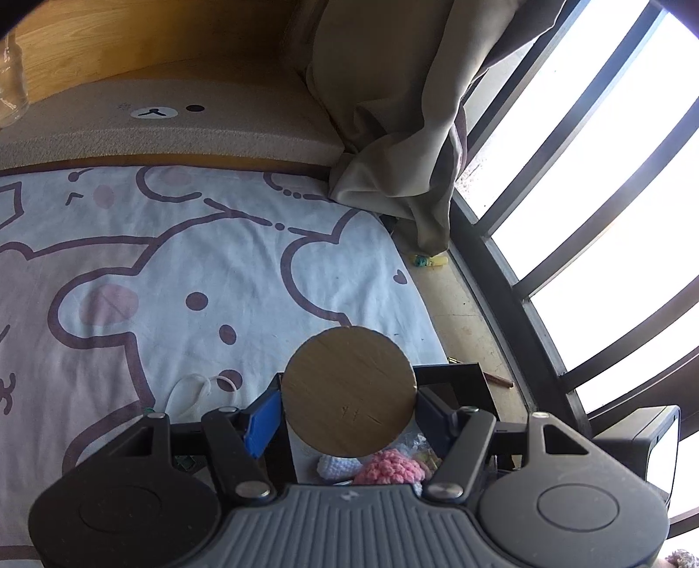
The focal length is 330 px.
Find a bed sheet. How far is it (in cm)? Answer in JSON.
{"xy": [139, 278], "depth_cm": 25.9}
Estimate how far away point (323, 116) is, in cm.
47.0
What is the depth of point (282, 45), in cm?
63.1
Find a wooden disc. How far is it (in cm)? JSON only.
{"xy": [348, 383], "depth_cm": 14.8}
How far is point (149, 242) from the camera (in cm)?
28.5
